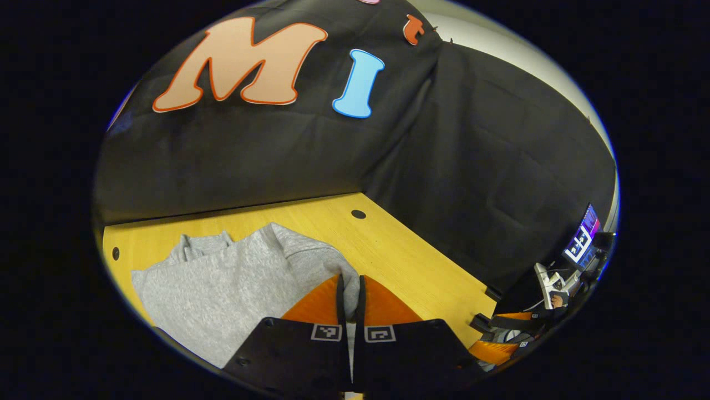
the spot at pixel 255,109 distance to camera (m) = 0.277
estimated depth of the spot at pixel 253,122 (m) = 0.294
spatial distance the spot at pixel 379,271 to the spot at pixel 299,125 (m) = 0.434
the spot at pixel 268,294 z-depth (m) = 0.189
